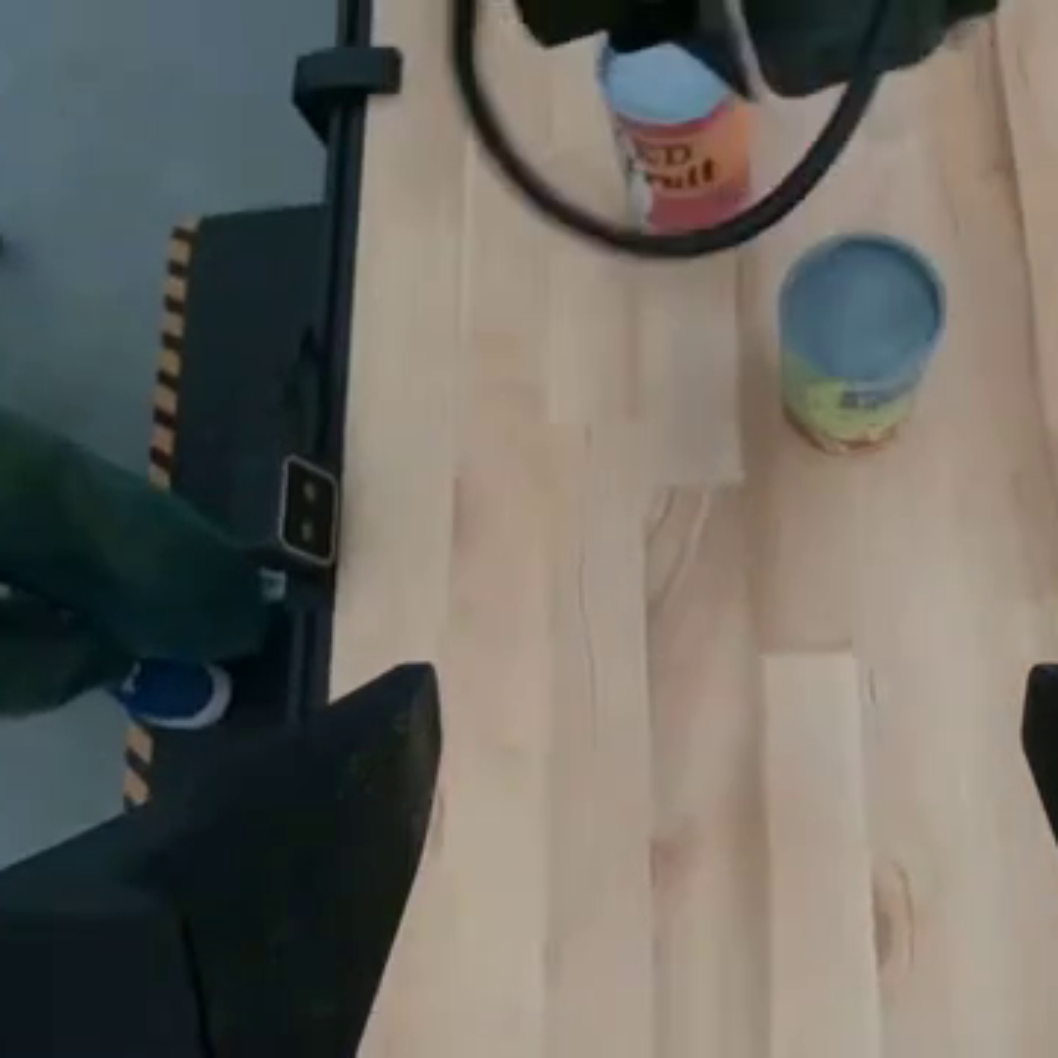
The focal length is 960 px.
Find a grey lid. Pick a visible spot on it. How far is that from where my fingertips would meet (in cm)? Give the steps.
Where the fingertips would meet: at (751, 697), depth ≈ 10.9 cm
Grey lid: at (862, 295), depth ≈ 36.5 cm
Forward = object depth - fingertip depth = 36.5 - 10.9 = 25.6 cm
Right of the fingertips ≈ 6.7 cm
Down from the fingertips ≈ -10.9 cm
Distance = √(forward² + right² + down²) = √(25.6² + 6.7² + (-10.9)²) = 28.6 cm
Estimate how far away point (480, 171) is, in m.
0.499
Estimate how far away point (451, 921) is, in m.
0.411
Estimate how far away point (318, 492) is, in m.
0.439
